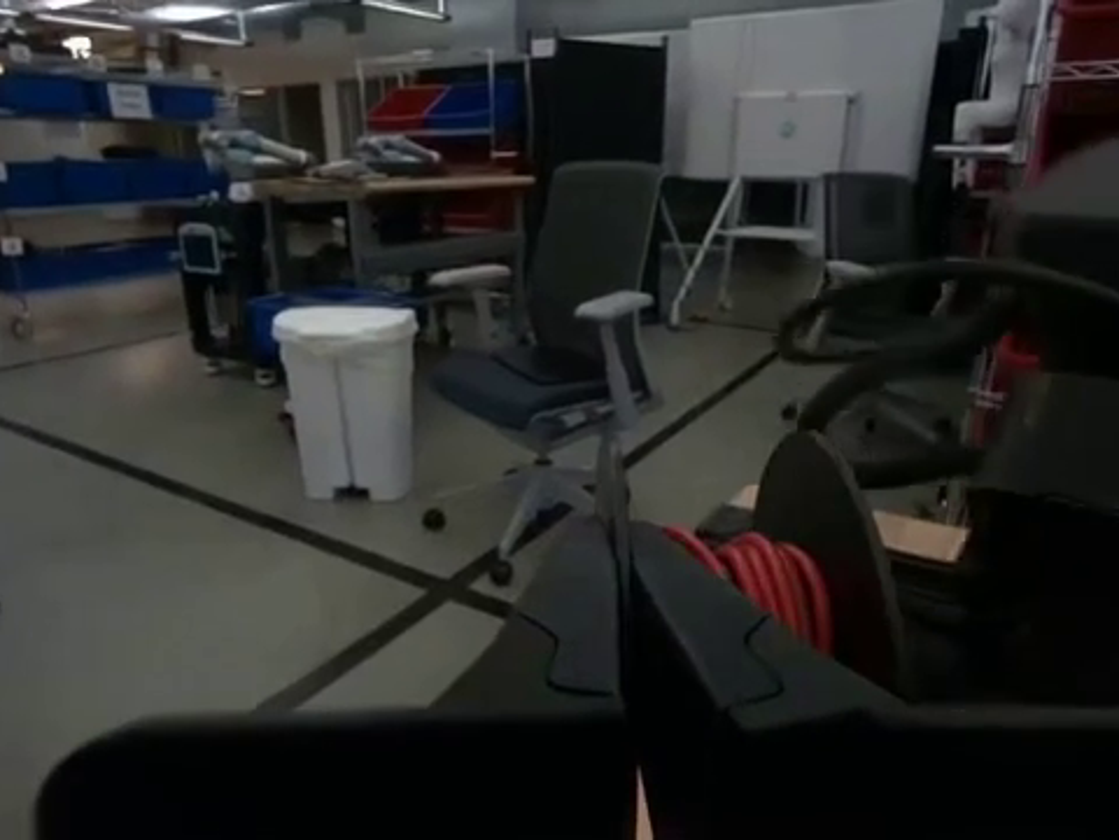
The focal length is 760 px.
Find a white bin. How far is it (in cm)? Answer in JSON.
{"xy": [350, 400], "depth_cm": 242.3}
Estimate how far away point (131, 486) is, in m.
2.655
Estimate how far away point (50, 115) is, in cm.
450.8
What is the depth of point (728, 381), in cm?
376.4
